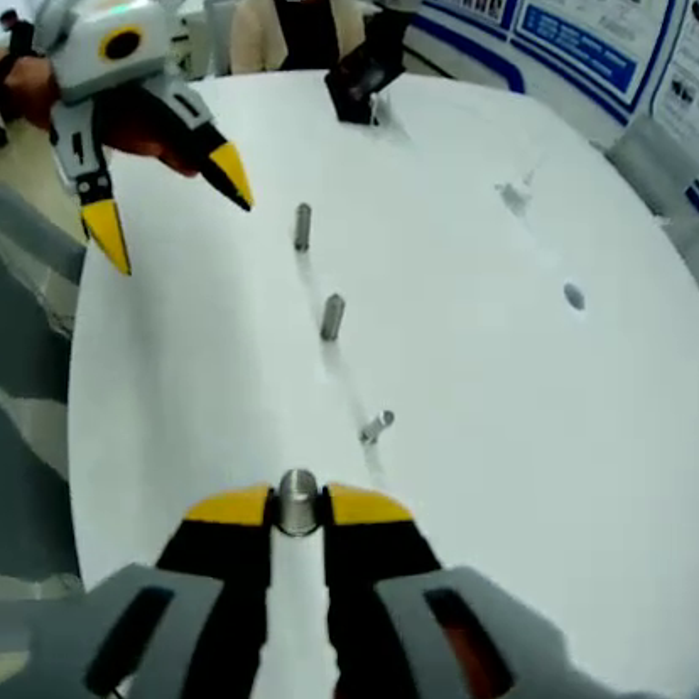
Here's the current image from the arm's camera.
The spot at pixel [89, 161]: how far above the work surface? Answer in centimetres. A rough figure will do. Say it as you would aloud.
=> eighteen centimetres
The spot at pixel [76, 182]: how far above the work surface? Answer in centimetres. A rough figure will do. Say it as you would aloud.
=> eighteen centimetres
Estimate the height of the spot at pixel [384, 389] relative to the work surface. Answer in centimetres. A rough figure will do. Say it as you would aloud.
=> zero centimetres
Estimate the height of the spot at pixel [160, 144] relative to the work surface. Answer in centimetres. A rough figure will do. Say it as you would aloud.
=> sixteen centimetres
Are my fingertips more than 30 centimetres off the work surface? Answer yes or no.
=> no
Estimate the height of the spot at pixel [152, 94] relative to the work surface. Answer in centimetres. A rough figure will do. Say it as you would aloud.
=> twenty centimetres
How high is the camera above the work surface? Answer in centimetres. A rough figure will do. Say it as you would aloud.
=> twenty-eight centimetres
